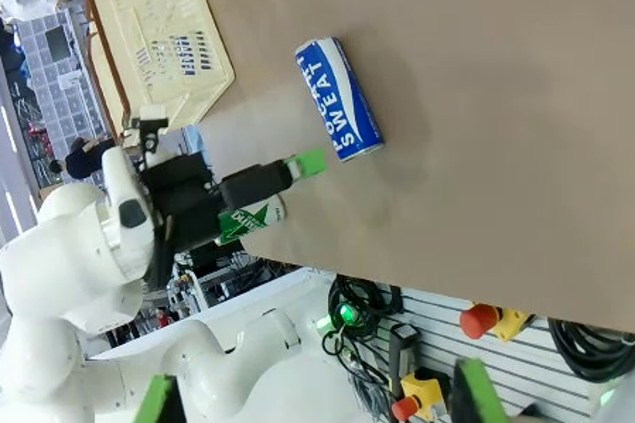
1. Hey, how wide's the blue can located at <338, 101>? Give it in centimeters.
Maybe 4.9 centimeters.
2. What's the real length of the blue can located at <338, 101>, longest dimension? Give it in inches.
Approximately 5.0 inches.
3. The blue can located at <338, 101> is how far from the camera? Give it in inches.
I'd estimate 20.2 inches.
